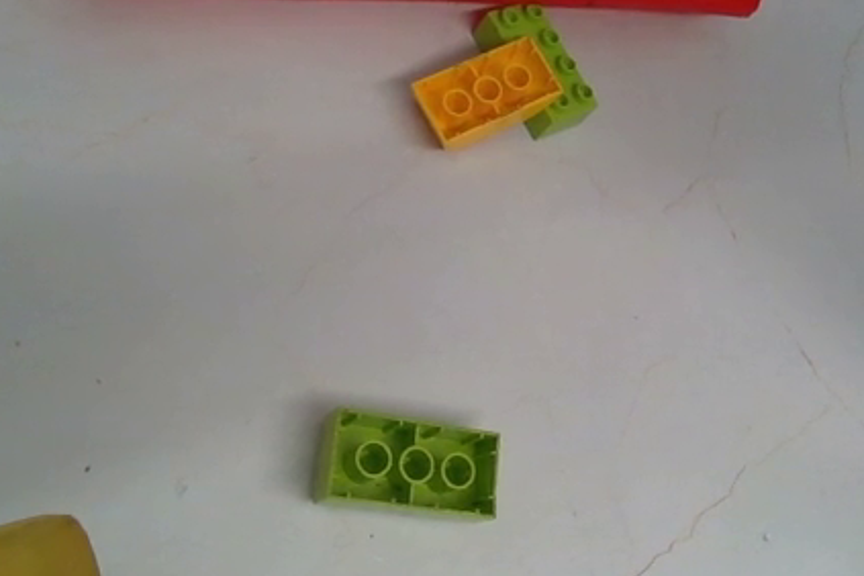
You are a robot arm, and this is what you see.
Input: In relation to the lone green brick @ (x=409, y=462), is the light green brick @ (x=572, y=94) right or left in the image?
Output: Right
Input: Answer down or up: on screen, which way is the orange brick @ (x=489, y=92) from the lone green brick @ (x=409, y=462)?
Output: Up
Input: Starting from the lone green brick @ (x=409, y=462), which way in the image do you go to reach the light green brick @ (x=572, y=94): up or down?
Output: Up
